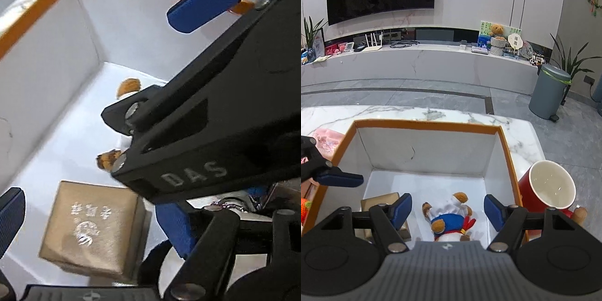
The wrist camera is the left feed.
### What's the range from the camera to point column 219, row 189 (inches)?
3.5 in.

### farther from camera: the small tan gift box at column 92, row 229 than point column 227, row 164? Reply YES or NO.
YES.

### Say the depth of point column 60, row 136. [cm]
28.1 cm.

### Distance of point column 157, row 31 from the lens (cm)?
25.3 cm.

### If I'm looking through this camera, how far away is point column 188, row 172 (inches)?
3.5 in.

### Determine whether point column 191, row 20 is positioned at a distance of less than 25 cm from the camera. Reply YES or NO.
YES.

